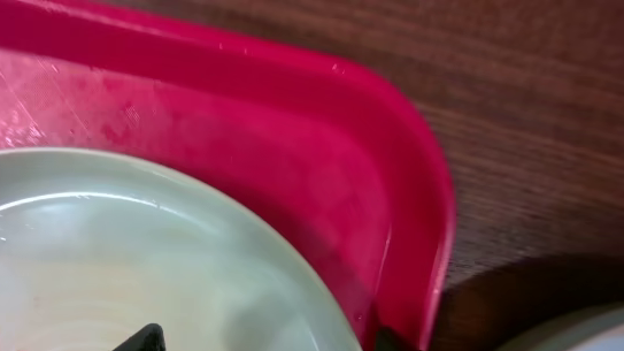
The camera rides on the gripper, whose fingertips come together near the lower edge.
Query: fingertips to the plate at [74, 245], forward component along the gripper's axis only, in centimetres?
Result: 3.1 cm or so.
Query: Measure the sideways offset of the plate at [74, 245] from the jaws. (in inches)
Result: Looks like 2.5 in to the left.
